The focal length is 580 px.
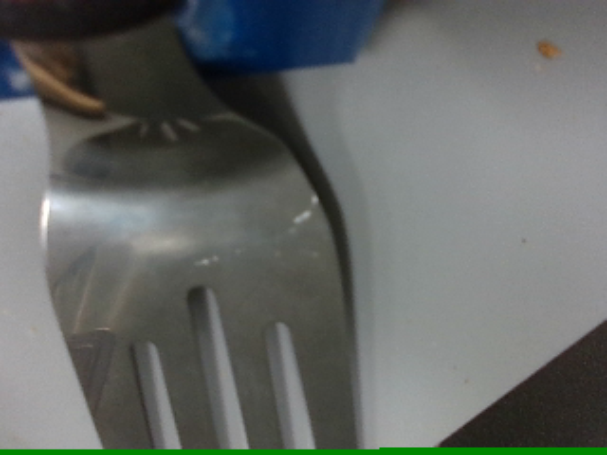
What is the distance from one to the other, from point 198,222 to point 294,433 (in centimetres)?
4.2

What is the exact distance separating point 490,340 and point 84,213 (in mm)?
68

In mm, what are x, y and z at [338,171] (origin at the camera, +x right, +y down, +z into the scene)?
(4, -8, 87)

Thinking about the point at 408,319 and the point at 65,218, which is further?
the point at 408,319

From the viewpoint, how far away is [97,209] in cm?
7.6

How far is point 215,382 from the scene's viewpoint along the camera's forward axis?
0.292 ft

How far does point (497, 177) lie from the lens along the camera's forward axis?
0.291 ft

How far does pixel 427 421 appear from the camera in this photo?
0.106m

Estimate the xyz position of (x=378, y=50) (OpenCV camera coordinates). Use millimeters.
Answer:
(9, -24, 81)

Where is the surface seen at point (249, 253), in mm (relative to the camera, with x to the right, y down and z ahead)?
(-9, 4, 80)

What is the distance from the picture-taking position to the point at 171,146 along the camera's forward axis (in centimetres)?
7.4

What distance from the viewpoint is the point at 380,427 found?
0.105 metres

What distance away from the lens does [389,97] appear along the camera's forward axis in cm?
8.3

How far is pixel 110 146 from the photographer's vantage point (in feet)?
0.240

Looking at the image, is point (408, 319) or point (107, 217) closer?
point (107, 217)

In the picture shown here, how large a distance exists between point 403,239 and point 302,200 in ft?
0.070

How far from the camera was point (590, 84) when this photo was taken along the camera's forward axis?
0.277 ft

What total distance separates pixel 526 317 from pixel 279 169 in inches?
2.03
